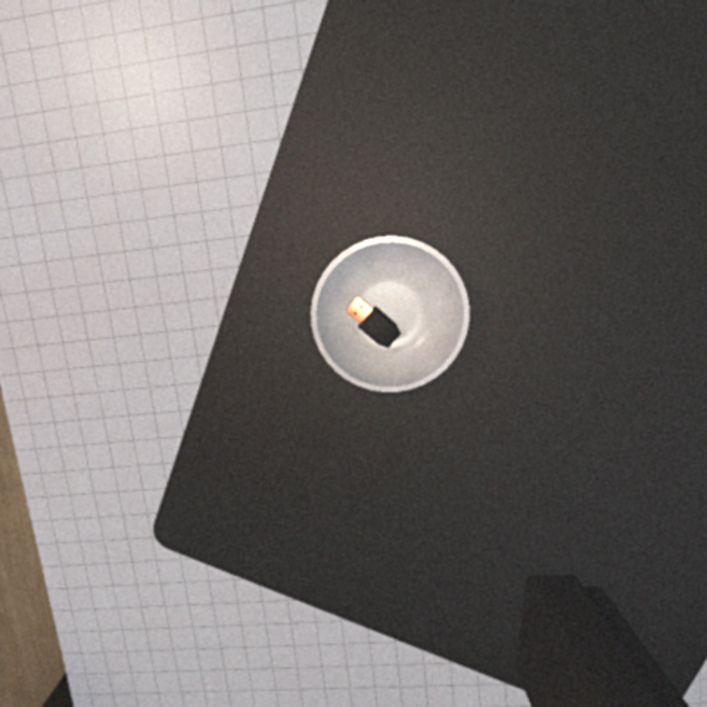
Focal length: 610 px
Checking alignment with the bowl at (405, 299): does the arm go left or right? Return JSON.
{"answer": "right"}

How far sideways must you move the gripper to be aligned with the plug? [mm] A rough figure will do. Return JSON. Count right as positive.
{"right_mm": 53}

In this wrist-cam shot, is the spot at (391, 61) on the left or the right side of the fingers? Return JSON.
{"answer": "right"}

